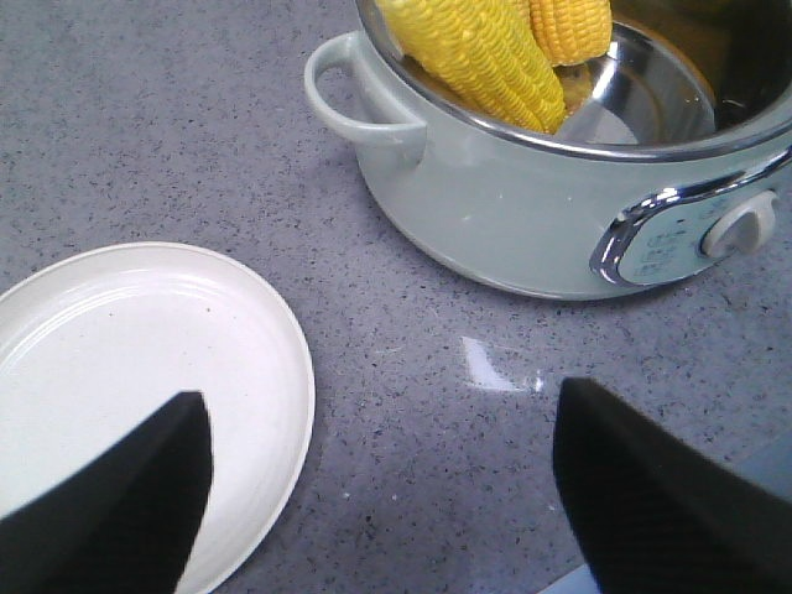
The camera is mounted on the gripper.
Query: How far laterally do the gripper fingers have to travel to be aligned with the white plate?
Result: Maybe 5.6 inches left.
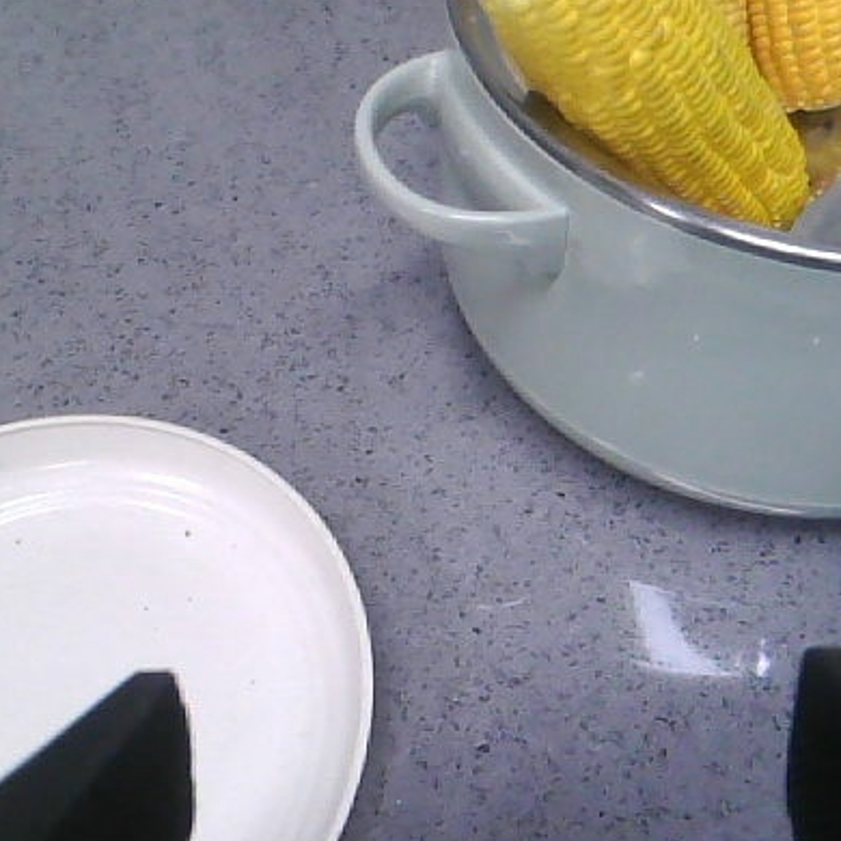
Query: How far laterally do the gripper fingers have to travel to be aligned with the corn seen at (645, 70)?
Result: Maybe 1.5 inches right.
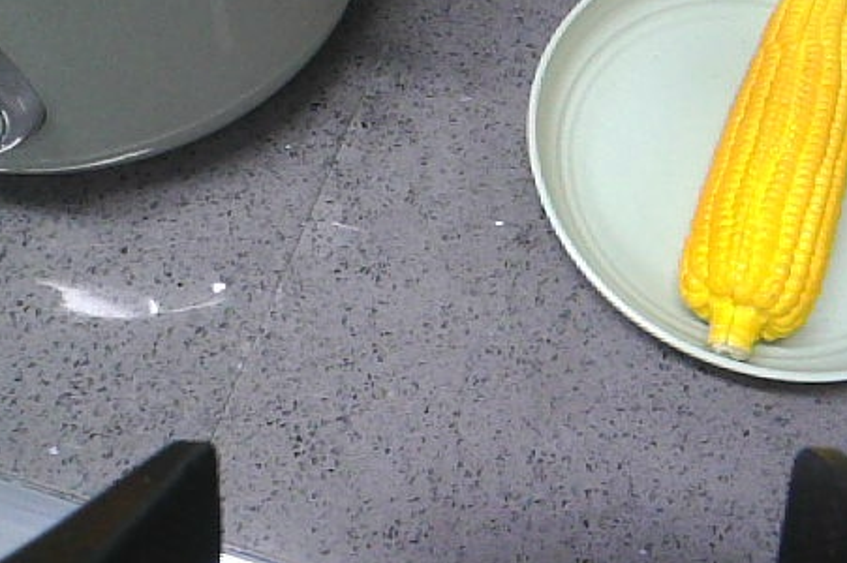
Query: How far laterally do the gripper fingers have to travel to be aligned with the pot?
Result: Maybe 4.8 inches left.
